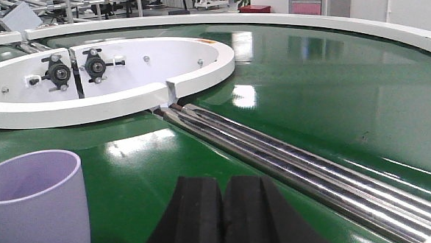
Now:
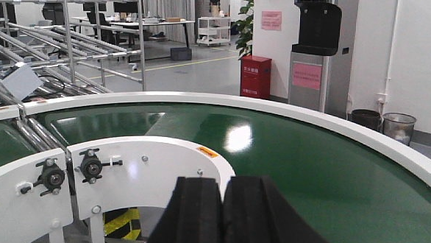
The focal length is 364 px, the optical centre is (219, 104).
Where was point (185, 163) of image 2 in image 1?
[186, 57]
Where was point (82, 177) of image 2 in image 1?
[88, 76]
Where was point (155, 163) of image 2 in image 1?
[157, 62]
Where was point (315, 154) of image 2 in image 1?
[313, 42]
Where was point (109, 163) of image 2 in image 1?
[113, 63]
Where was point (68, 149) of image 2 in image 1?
[71, 49]
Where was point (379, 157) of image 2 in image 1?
[376, 39]
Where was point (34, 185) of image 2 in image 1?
[42, 78]
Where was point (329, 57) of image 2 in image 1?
out of view
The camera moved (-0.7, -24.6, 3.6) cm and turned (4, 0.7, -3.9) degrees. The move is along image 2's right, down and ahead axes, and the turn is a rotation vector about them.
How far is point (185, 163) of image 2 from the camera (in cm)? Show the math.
Match in image 1: (186, 57)
Lens distortion: small
With the camera's turn undone = (186, 57) rotated by (-4, -0.7, 3.9) degrees = (184, 80)
Parallax in y = 80 − 163 = -83 px
Pixels from centre = 80 − 104 = -24 px
Depth = (focal length × move down − pixels from centre × move ahead) / parallax = (364 × (-24.6) − (-24) × 3.6) / (-83) = (-8954.4 − (-86.4)) / (-83) = -8868 / (-83) = 106.8 cm
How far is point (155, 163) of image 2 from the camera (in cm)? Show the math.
Match in image 1: (157, 62)
Lens distortion: small
With the camera's turn undone = (157, 62) rotated by (-4, -0.7, 3.9) degrees = (155, 83)
Parallax in y = 83 − 163 = -80 px
Pixels from centre = 83 − 104 = -21 px
Depth = (focal length × move down − pixels from centre × move ahead) / parallax = (364 × (-24.6) − (-21) × 3.6) / (-80) = (-8954.4 − (-75.6)) / (-80) = -8878.8 / (-80) = 111.0 cm
